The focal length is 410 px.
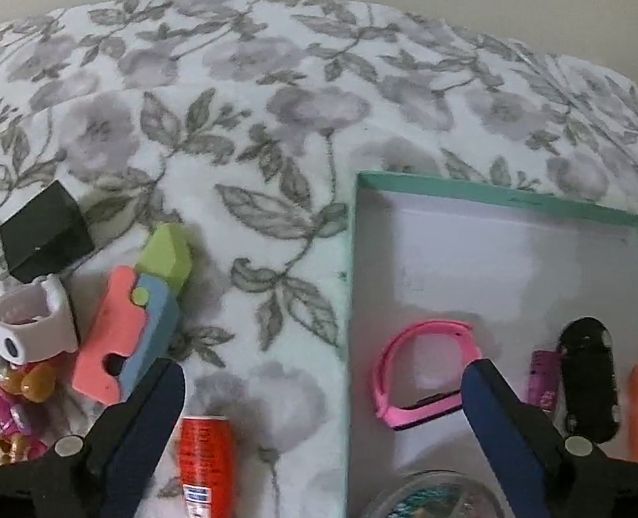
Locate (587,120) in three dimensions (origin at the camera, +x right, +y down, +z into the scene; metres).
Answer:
(0.258, -0.133, 0.309)

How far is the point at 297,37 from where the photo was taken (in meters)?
0.303

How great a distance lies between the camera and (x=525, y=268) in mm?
232

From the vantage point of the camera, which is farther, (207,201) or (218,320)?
(207,201)

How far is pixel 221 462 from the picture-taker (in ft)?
0.527

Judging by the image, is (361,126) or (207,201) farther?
(361,126)

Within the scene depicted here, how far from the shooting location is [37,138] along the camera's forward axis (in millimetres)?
241

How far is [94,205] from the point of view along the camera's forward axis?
22.6cm

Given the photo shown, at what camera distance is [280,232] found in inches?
9.05

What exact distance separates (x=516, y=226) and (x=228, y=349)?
0.193 metres

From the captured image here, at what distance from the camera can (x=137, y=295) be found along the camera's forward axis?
0.619ft

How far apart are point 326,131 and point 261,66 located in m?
0.082

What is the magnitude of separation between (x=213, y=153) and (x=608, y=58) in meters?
0.473

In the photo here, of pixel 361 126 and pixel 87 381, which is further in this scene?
pixel 361 126

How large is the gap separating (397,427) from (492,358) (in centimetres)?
7.2

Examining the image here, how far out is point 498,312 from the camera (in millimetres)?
219

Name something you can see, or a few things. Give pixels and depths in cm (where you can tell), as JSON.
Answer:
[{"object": "floral bedspread", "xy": [204, 147], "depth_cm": 24.9}, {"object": "white ring-shaped holder", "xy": [33, 321]}, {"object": "black charger cube", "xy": [43, 239], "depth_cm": 18.5}, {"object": "pink-and-blue cutter toy", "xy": [138, 324], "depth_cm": 18.2}, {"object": "small gold-and-pink figurine", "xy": [10, 406], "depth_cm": 14.9}, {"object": "red glue stick", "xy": [205, 475], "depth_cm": 15.6}]

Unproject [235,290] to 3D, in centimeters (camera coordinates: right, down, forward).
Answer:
(-4.5, 1.7, 21.4)
